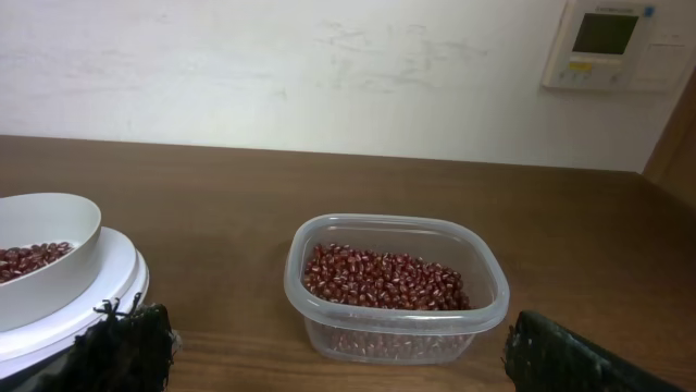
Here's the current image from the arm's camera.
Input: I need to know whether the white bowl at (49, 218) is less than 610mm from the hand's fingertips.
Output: yes
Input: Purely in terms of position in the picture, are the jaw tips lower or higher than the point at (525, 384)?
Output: higher
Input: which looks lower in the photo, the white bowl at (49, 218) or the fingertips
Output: the fingertips
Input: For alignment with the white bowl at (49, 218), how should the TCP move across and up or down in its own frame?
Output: 251mm to the left, 69mm down
